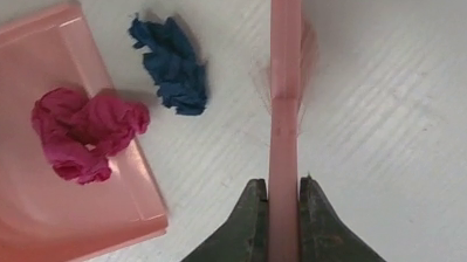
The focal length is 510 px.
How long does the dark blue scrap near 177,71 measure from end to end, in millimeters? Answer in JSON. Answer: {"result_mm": 55}
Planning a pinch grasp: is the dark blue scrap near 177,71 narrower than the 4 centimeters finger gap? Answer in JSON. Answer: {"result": true}
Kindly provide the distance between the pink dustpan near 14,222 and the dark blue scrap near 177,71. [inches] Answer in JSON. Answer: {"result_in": 6.3}
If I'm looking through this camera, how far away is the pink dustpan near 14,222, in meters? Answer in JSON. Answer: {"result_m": 0.327}
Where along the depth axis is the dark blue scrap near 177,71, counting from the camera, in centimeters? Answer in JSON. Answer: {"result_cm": 27.3}
